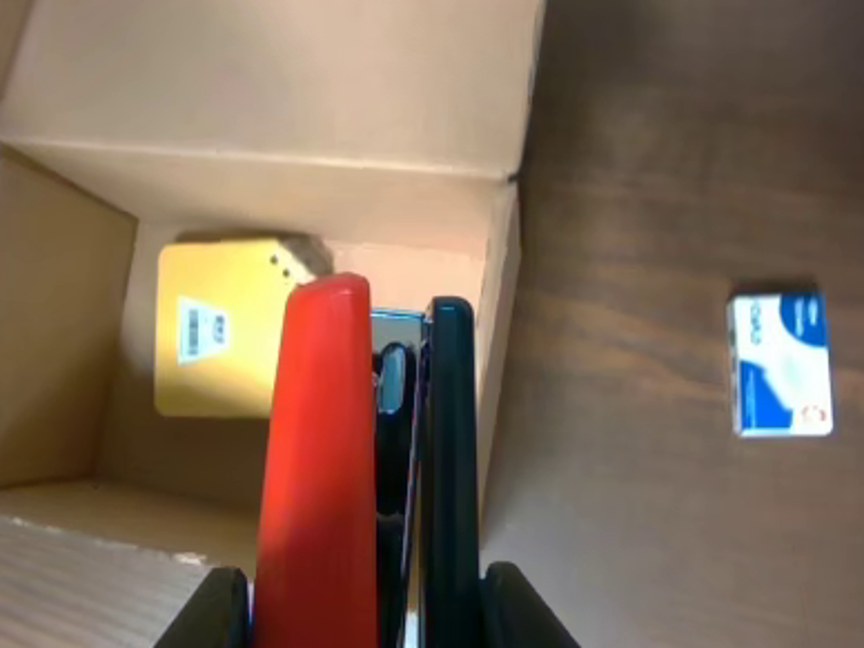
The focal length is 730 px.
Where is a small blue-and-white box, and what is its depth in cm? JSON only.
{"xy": [776, 319], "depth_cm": 27.2}
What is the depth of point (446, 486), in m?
0.087
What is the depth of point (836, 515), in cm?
27.5
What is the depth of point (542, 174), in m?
0.314
